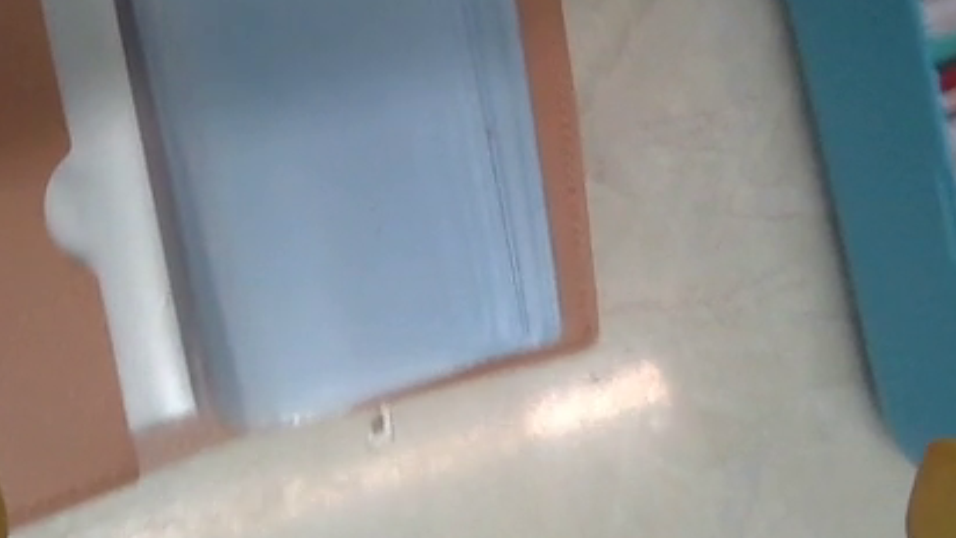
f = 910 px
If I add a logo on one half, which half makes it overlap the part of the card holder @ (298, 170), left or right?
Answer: left
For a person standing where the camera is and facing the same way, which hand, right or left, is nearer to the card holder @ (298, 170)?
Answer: left
